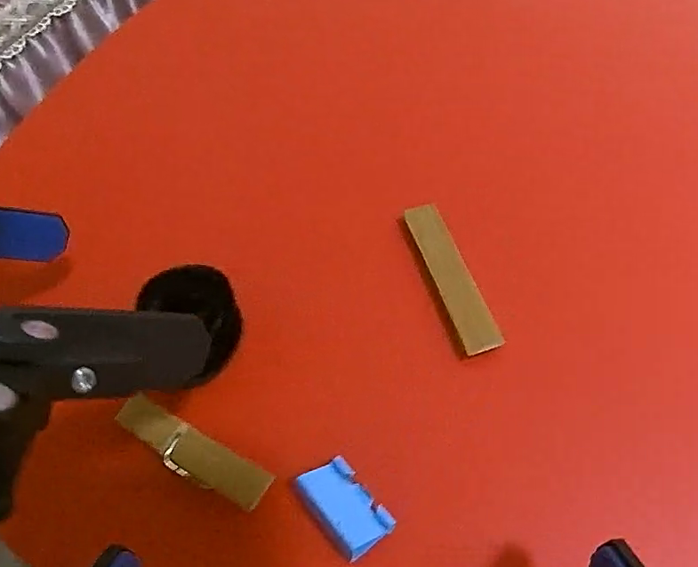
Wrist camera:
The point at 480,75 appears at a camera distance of 9.5 in.
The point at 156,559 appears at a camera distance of 5.5 in.
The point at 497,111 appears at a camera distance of 8.8 in.
